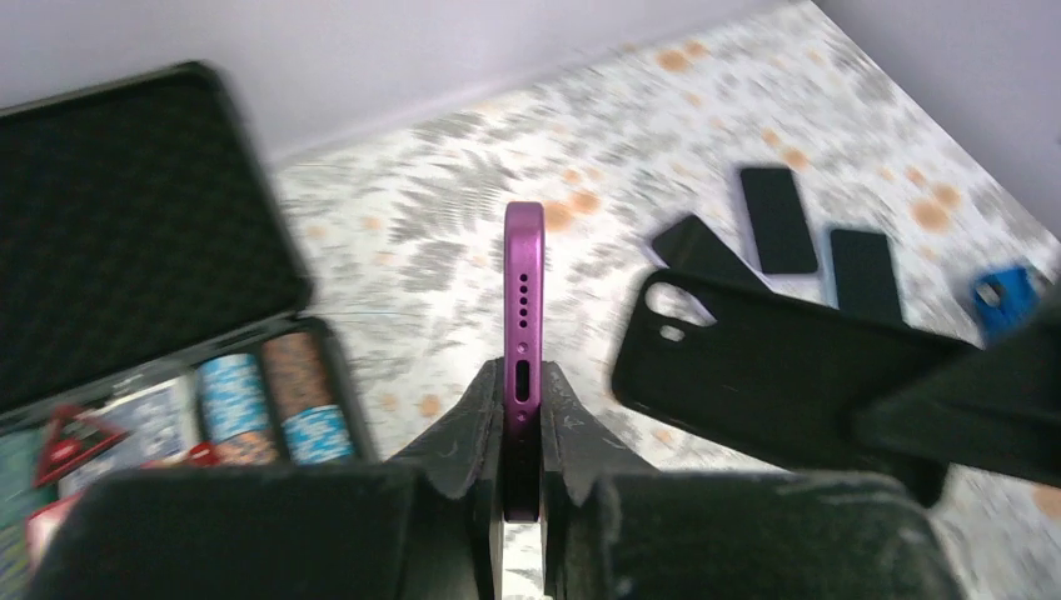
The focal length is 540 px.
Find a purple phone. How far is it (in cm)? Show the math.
Position in the image: (524, 215)
Edges: (523, 203), (523, 520)
Size in the image = 520 - 203 = 317 px
Actual size ≈ 7.0 cm
Depth = focal length × actual size / size in the image = 540 × 7.0 / 317 = 11.9 cm
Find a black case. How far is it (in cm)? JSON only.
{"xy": [157, 275], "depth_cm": 44.2}
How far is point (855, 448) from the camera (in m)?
0.223
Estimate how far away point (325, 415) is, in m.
0.416
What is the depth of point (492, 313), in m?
0.530
